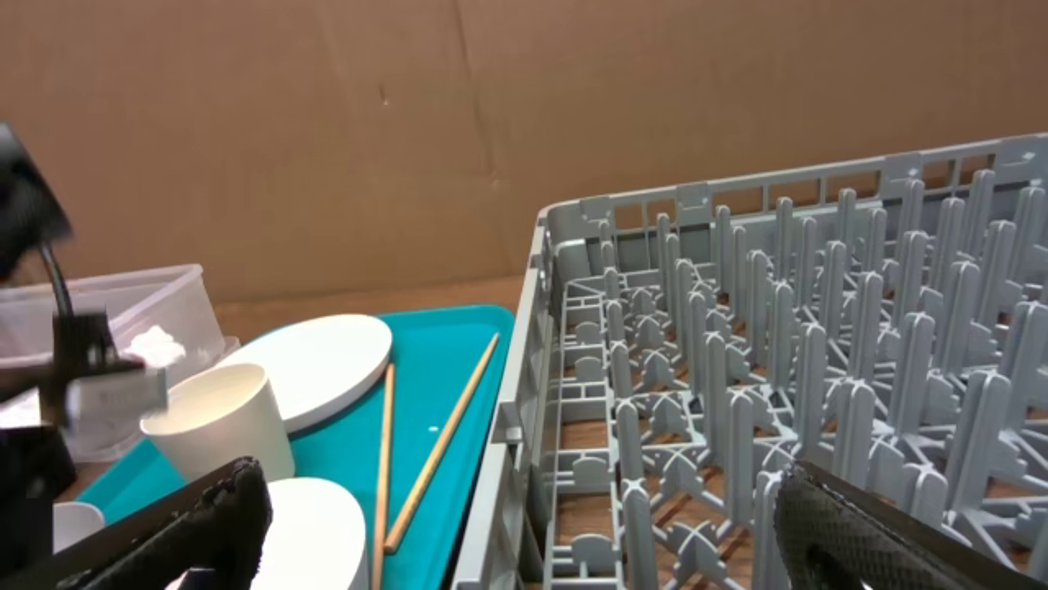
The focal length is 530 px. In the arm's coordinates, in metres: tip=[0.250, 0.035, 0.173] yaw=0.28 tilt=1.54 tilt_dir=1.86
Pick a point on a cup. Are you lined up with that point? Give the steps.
Cup: pixel (215, 420)
Where the gripper would land if lowered vertically: below the picture
Offset right in the picture ~ -0.201 m
Offset up in the picture ~ 0.176 m
Picture right, in the arm's axes = (cos(yaw), sin(yaw)) = (cos(0.28), sin(0.28)) = (0.961, 0.276)
Picture up, in the arm's axes = (-sin(yaw), cos(yaw)) = (-0.276, 0.961)
Move = offset right * picture right + offset up * picture up = -0.201 * (0.961, 0.276) + 0.176 * (-0.276, 0.961) = (-0.242, 0.114) m
New position = tip + move = (0.250, 0.035) + (-0.242, 0.114) = (0.008, 0.149) m
Distance to move = sqrt((-0.242)**2 + 0.114**2) = 0.268 m
Lined up (within 0.02 m)? 0.268 >= 0.02, so no
